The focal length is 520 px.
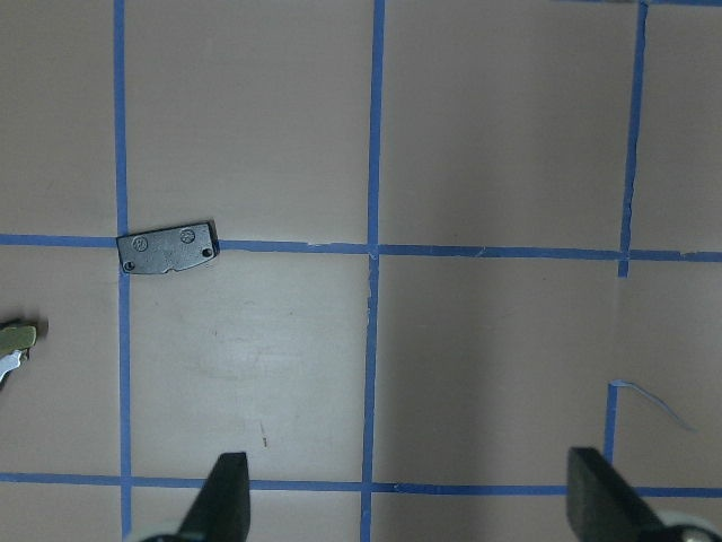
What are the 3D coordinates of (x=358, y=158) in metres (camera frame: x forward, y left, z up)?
(0.495, 0.006, 0.108)

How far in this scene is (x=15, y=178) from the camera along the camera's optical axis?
0.49 metres

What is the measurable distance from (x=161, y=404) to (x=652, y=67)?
1.875 ft

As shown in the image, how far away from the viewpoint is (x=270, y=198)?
498 millimetres

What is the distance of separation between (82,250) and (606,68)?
0.53m

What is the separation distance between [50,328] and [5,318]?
0.146ft

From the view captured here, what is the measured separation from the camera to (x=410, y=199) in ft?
1.64

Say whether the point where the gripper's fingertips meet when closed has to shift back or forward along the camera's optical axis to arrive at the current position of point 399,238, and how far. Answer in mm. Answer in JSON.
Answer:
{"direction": "forward", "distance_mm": 343}

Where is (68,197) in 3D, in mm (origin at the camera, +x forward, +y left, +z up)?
(497, 281, 72)

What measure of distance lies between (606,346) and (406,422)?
0.691ft

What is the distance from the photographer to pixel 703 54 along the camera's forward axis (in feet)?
1.60

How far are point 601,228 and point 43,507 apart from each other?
62.0 centimetres

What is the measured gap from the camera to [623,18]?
48.5cm

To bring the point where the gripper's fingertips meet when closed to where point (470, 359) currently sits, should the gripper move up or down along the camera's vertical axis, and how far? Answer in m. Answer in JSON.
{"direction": "down", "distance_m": 0.028}

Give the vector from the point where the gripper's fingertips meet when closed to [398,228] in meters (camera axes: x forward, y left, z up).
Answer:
(0.342, -0.021, 0.100)

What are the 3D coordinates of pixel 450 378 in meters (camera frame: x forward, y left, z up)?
(0.517, -0.086, -0.104)

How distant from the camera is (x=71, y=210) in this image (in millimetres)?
498

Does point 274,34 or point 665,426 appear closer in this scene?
point 274,34

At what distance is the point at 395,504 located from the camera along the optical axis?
0.53 metres

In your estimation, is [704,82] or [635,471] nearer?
[704,82]

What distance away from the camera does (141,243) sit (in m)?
0.49

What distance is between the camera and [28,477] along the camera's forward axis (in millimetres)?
524

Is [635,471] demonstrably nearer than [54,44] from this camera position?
No

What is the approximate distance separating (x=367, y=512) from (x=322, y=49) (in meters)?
0.45

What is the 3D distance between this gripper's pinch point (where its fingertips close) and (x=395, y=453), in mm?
384
